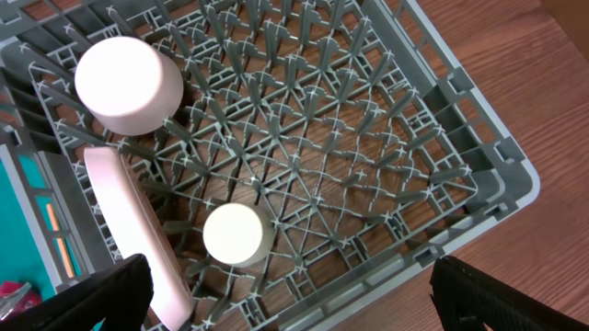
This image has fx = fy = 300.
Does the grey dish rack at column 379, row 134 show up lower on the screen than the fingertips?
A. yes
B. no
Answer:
B.
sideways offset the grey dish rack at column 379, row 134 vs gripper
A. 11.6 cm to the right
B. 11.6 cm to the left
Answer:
A.
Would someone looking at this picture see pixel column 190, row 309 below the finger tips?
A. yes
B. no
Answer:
A.
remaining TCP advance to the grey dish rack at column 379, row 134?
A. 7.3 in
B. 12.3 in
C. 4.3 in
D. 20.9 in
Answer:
B.
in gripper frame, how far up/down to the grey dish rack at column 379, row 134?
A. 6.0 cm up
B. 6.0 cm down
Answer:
B.
